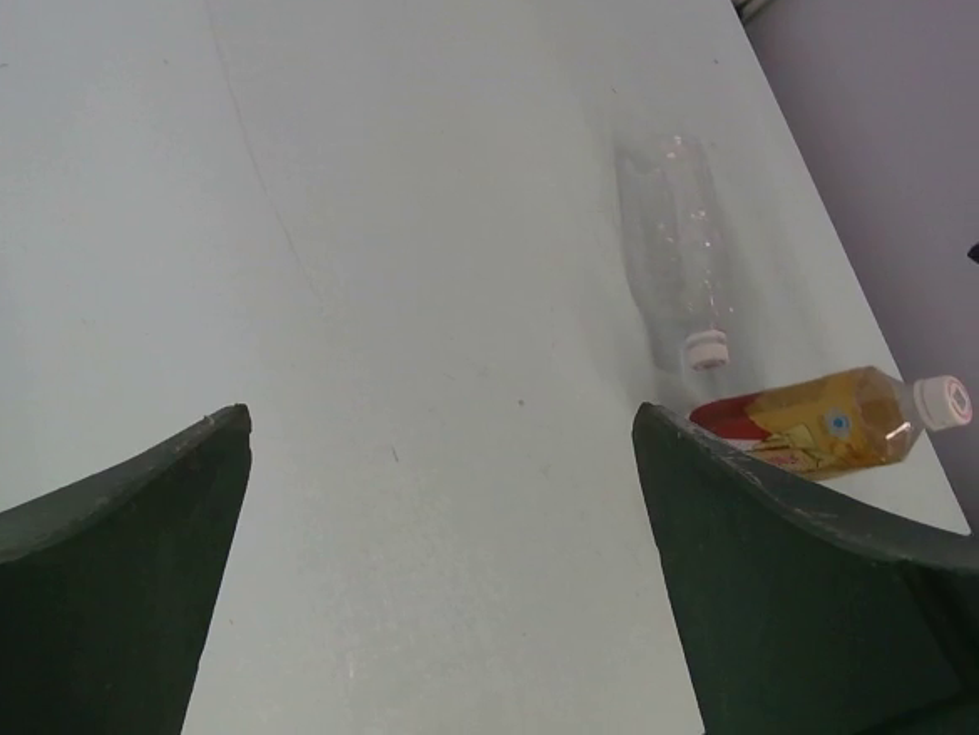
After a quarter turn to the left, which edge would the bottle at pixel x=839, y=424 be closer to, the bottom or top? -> top
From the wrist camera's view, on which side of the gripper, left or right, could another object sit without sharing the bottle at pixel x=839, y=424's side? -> left
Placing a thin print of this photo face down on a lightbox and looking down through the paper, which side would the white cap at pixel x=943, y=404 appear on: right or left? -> left
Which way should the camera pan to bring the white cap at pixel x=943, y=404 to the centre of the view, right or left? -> right
